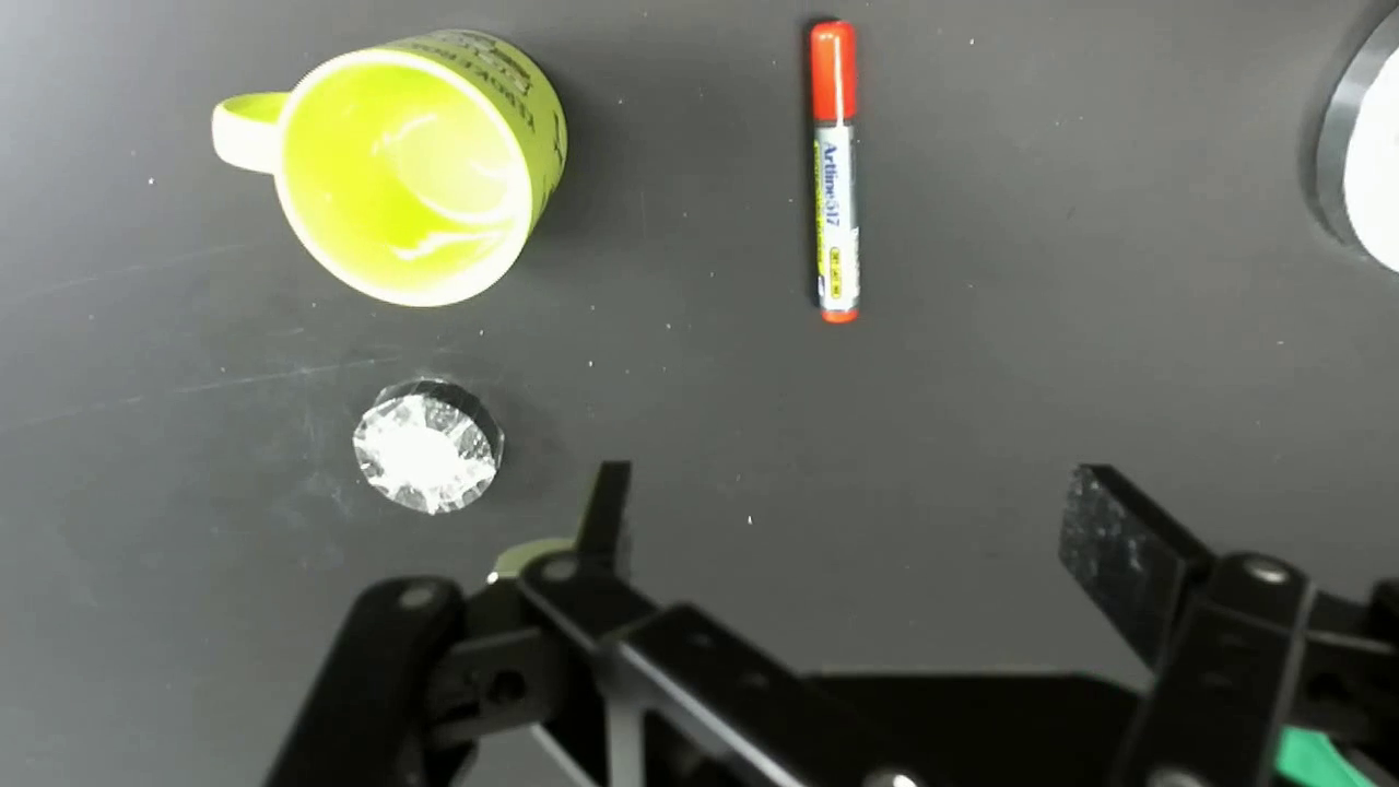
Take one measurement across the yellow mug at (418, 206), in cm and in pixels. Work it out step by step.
True size: about 8.6 cm
Opposite edges: (358, 51), (455, 302)
Size in pixels = sqrt((455 - 358)^2 + (302 - 51)^2) = 269 px
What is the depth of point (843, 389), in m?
0.418
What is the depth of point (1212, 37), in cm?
33.9
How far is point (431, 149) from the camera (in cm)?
34.9
